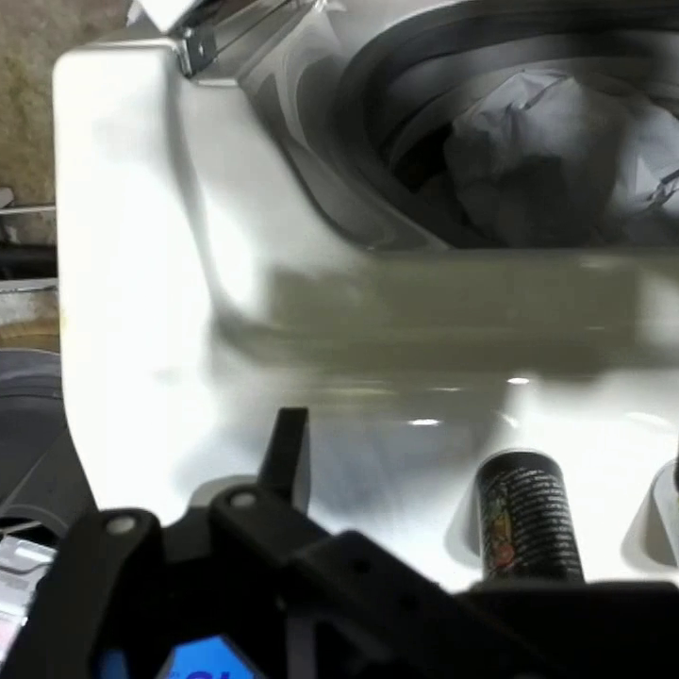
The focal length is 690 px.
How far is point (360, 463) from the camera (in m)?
0.33
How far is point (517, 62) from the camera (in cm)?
72.3
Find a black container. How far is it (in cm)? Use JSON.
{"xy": [528, 540], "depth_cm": 26.9}
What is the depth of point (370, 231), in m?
0.35
